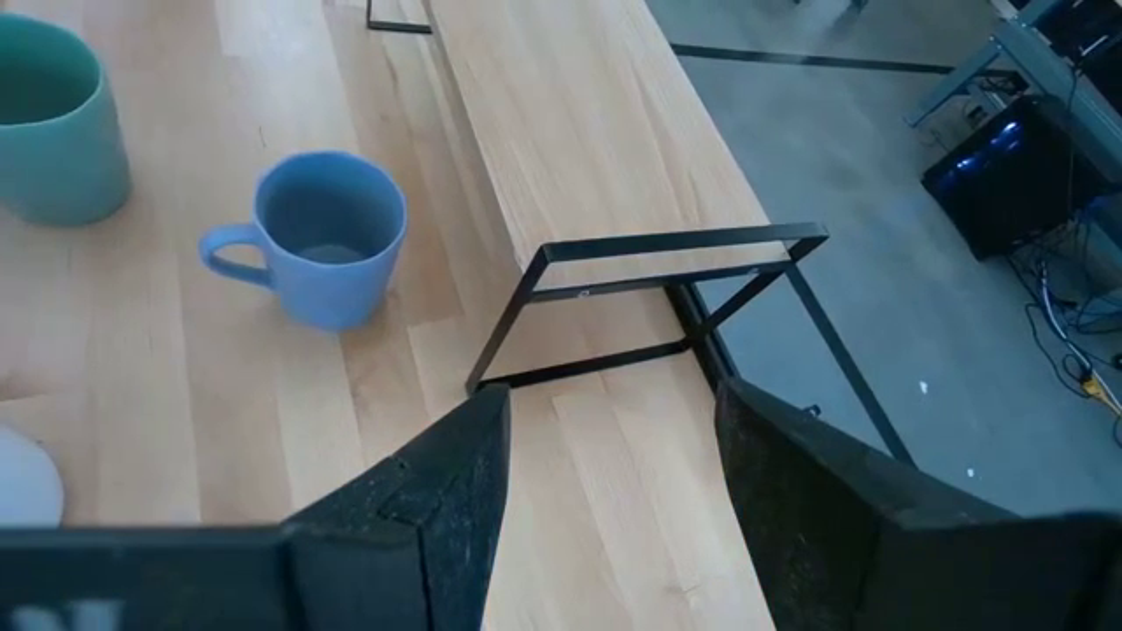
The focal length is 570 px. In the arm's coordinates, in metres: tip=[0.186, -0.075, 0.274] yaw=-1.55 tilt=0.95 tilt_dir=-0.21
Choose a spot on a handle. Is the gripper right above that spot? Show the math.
Handle: at (223, 235)
Going straight down, the gripper lands at: (424, 587)
Offset right in the picture ≈ -0.145 m
Offset up in the picture ≈ 0.166 m
Picture right, in the arm's axes = (cos(yaw), sin(yaw)) = (cos(-1.55), sin(-1.55)) = (0.021, -1.000)
Picture up, in the arm's axes = (-sin(yaw), cos(yaw)) = (1.000, 0.021)
Move = offset right · picture right + offset up · picture up = -0.145 · (0.021, -1.000) + 0.166 · (1.000, 0.021) = (0.163, 0.148) m
Target = tip + move = (0.186, -0.075) + (0.163, 0.148) = (0.349, 0.073) m
Length of the move = √(0.163² + 0.148²) = 0.220 m
Lined up (within 0.02 m)? 0.220 ≥ 0.02, so no
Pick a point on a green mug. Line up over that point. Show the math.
Green mug: at (63, 163)
Going straight down, the gripper lands at: (424, 587)
Offset right in the picture ≈ -0.244 m
Offset up in the picture ≈ 0.206 m
Picture right, in the arm's axes = (cos(yaw), sin(yaw)) = (cos(-1.55), sin(-1.55)) = (0.021, -1.000)
Picture up, in the arm's axes = (-sin(yaw), cos(yaw)) = (1.000, 0.021)
Move = offset right · picture right + offset up · picture up = -0.244 · (0.021, -1.000) + 0.206 · (1.000, 0.021) = (0.201, 0.248) m
Target = tip + move = (0.186, -0.075) + (0.201, 0.248) = (0.387, 0.173) m
Length of the move = √(0.201² + 0.248²) = 0.319 m
Lined up before the move (within 0.02 m)? 0.319 ≥ 0.02, so no
